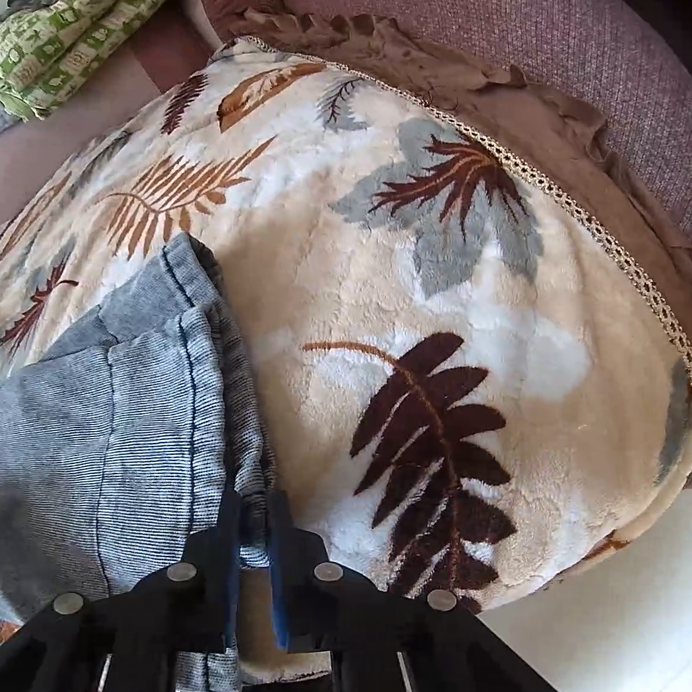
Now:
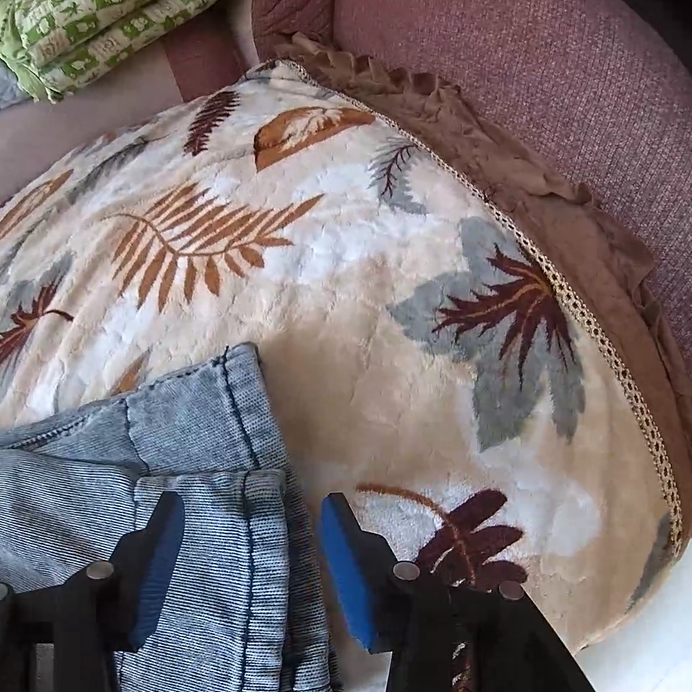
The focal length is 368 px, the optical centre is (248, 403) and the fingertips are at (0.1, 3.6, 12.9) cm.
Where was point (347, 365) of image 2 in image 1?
[292, 254]
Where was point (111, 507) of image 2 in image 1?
[94, 379]
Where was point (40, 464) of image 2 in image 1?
[39, 368]
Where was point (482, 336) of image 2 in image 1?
[421, 207]
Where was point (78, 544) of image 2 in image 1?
[75, 420]
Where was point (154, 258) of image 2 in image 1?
[139, 220]
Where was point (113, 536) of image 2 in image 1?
[99, 403]
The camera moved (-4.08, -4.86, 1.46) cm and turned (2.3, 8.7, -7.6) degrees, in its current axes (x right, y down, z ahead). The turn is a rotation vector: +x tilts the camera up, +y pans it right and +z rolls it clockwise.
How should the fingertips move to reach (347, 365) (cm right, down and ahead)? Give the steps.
Same point in image 1: (292, 254)
Lens distortion: small
With the camera's turn undone = (292, 254) rotated by (-2.3, -8.7, 7.6) degrees = (254, 276)
Disparity in x = 254 − 347 = -93 px
Pixels from centre = 254 − 248 = 6 px
Depth = (focal length × move right − pixels from centre × move ahead) / disparity = (368 × (-4.08) − 6 × 1.46) / (-93) = (-1501.44 − 8.76) / (-93) = -1510.2 / (-93) = 16.2 cm
Right of the camera = (x − centre x) × depth / focal length = (347 − 248) × 16.2 / 368 = 4.4 cm
Down from the camera = (y − centre y) × depth / focal length = (365 − 403) × 16.2 / 368 = -1.7 cm
Offset = (right, down, depth) − fingertips = (4.4, -1.7, 16.2) − (0.1, 3.6, 12.9) = (4.3, -5.3, 3.3) cm
Is that point where the fingertips would close? no
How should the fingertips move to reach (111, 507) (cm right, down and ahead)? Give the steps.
Same point in image 1: (94, 379)
Lens distortion: too large to triangulate
Depth ≈ 14.5 cm
Right of the camera ≈ -5.8 cm
Down from the camera ≈ 4.4 cm
Offset = (right, down, depth) − fingertips = (-5.8, 4.4, 14.5) − (0.1, 3.6, 12.9) = (-5.9, 0.8, 1.6) cm
Is that point where the fingertips would close? no
